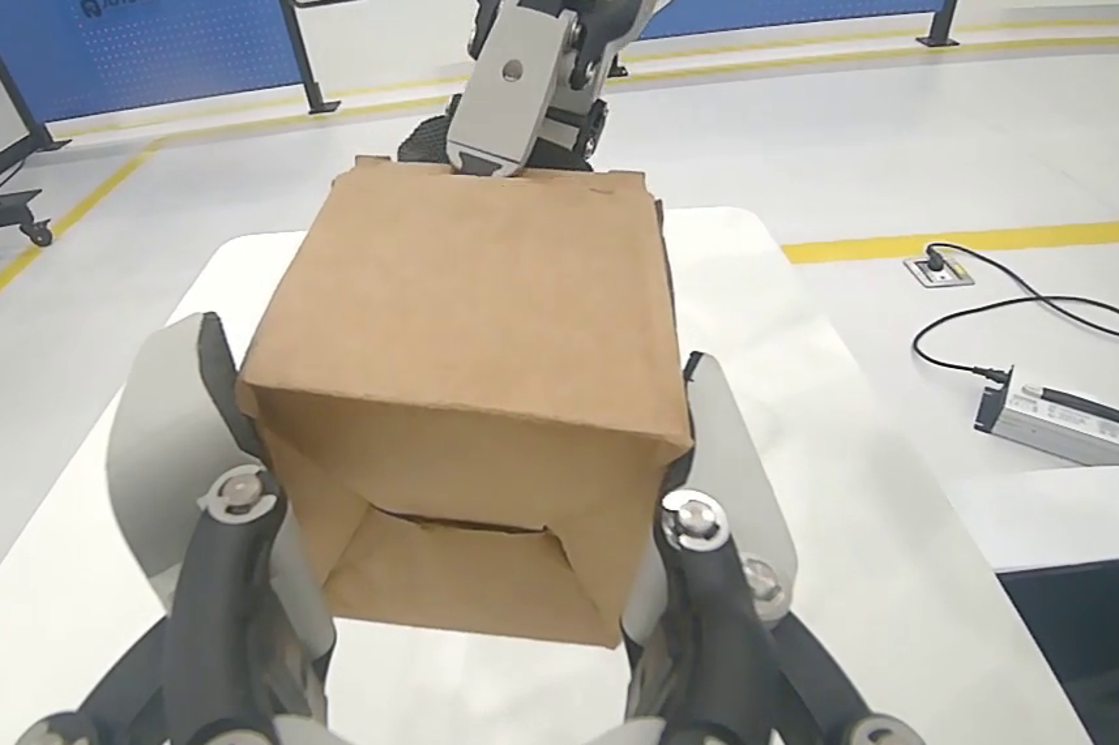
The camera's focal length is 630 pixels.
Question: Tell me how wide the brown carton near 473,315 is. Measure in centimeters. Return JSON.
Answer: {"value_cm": 7.8}

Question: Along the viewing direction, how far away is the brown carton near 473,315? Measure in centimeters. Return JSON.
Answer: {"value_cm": 12.2}

